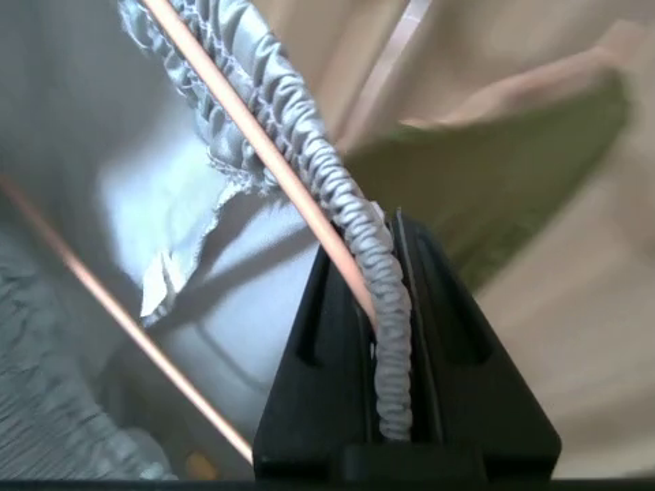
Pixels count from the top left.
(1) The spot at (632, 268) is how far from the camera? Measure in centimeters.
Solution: About 61.1 cm.
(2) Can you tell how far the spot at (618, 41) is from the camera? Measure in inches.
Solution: The spot at (618, 41) sits about 19.2 in away.
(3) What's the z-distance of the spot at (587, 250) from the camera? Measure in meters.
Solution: It's roughly 0.637 m from the lens.
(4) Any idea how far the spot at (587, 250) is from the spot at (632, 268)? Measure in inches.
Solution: Approximately 2.4 in.
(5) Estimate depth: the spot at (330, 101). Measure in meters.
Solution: 0.727 m, roughly.
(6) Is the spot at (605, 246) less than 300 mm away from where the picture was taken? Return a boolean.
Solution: False
